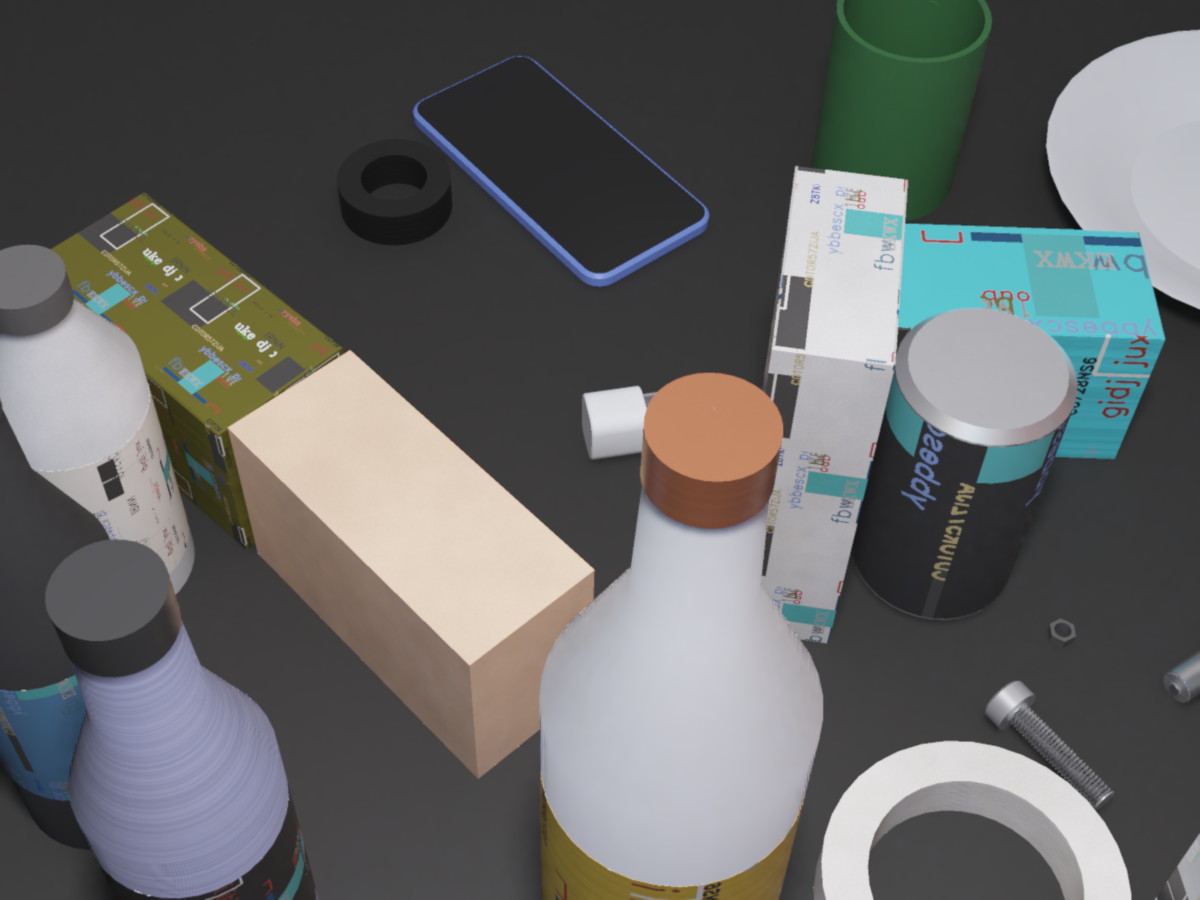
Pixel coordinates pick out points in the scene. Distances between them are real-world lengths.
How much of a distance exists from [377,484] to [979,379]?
22.2 centimetres

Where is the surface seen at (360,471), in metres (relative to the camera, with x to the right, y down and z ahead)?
(-0.089, 0.008, 0.627)

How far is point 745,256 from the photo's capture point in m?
0.817

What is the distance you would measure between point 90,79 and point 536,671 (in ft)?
1.491

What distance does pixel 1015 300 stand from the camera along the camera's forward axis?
2.272 ft

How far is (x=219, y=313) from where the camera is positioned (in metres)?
0.682

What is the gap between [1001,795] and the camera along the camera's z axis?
621mm

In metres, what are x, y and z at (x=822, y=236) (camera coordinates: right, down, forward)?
(0.077, -0.074, 0.583)

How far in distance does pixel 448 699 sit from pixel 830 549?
152 mm

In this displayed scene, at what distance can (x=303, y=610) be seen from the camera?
2.254 feet

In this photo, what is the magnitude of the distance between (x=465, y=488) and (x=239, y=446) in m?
0.090

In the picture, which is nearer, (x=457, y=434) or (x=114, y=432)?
(x=114, y=432)

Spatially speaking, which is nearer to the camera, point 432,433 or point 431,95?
point 432,433

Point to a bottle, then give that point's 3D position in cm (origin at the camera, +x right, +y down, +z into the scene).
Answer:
[168,745], at (-11.5, 7.9, 45.1)

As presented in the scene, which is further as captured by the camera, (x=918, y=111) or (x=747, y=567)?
(x=918, y=111)

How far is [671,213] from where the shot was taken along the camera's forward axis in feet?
2.698

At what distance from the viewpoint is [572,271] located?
0.806 meters

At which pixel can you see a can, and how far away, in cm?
(961,460), 60.6 cm

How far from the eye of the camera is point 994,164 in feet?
2.826
